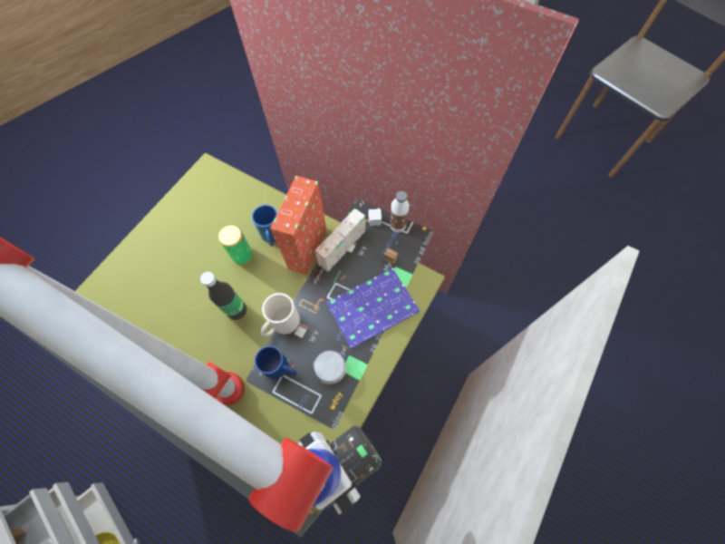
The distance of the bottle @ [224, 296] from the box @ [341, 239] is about 13.7 inches.
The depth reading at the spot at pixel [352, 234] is 46.6 inches.
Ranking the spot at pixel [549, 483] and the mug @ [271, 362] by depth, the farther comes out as the mug @ [271, 362].
